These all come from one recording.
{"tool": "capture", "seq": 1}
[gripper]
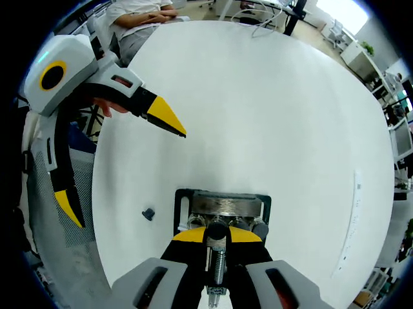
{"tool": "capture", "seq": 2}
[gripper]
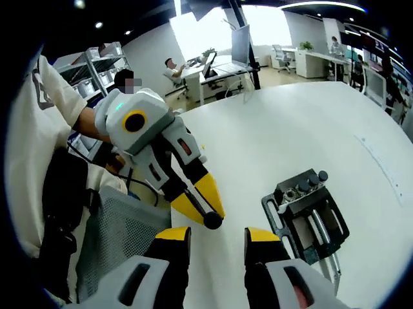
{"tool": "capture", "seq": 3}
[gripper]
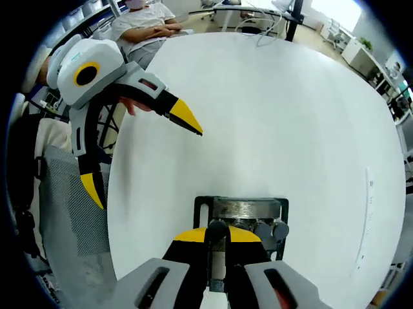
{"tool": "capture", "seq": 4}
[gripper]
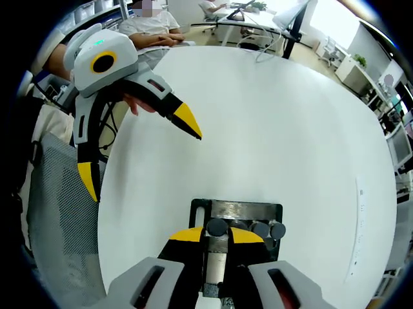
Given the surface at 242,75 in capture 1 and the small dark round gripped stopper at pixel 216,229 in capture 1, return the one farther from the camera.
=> The surface at 242,75 in capture 1
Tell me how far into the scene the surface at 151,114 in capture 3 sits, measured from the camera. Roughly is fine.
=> 237 mm
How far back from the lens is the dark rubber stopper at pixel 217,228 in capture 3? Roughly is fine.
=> 117 mm
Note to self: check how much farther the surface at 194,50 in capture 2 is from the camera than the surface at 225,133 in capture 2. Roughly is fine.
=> 2517 mm
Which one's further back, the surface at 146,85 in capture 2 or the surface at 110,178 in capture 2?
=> The surface at 146,85 in capture 2
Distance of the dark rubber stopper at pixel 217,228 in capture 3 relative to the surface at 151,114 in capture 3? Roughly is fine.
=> 233 mm
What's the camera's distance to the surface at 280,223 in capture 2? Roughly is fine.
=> 198 mm
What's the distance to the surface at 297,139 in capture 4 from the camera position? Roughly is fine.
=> 231 mm
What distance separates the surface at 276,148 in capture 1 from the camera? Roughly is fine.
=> 201 mm
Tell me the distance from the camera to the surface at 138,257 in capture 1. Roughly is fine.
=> 172 mm
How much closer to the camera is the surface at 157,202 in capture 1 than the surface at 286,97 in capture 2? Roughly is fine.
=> 290 mm
